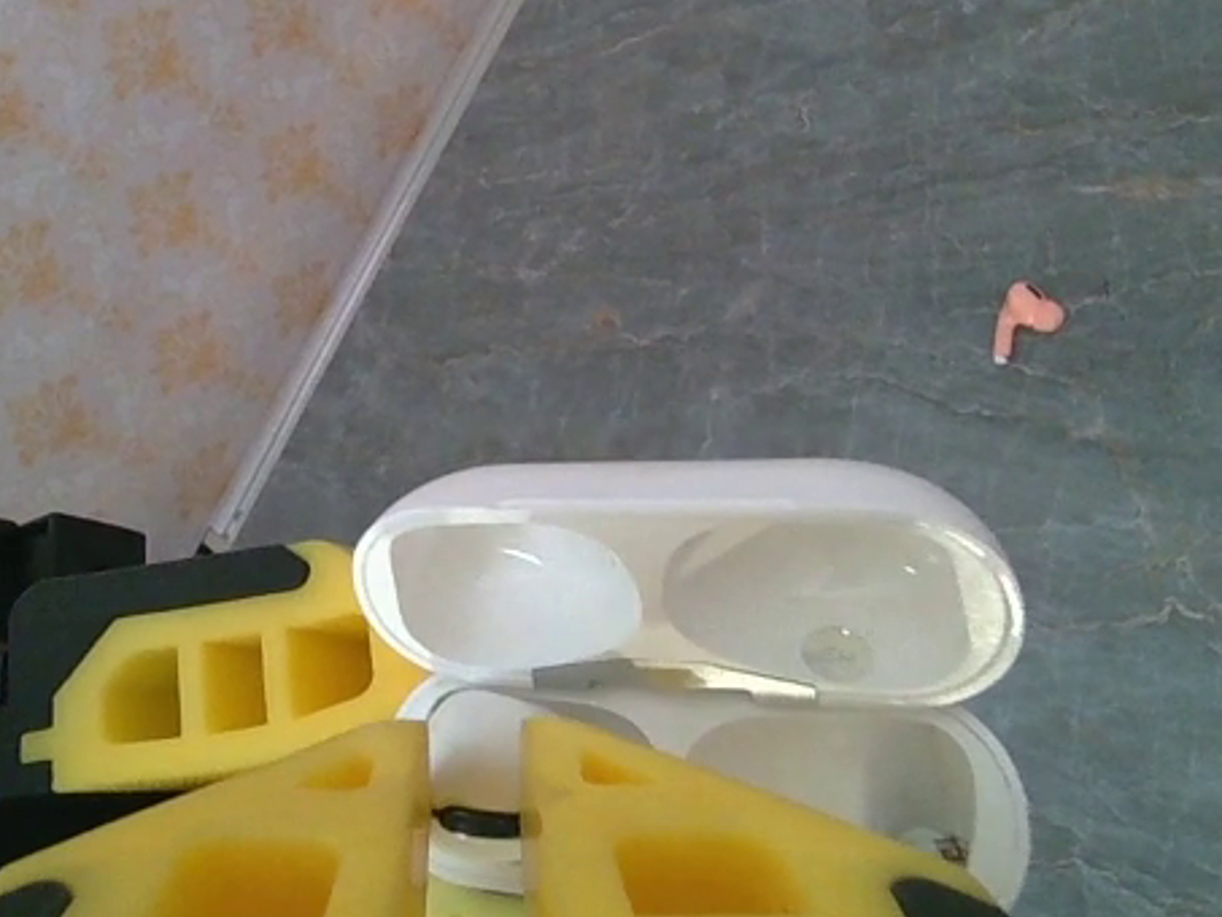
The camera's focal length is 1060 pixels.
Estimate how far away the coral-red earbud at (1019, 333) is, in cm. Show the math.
True size ≈ 3.2 cm
Edge pixels: (999, 366), (1045, 292)
Size in the image = √((1045 - 999)² + (366 - 292)²) = 87 px
Distance = focal length · true size / size in the image = 1060 · 3.2 / 87 = 39.0 cm
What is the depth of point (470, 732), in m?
0.107
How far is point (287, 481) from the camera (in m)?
0.632
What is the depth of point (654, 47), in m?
0.589
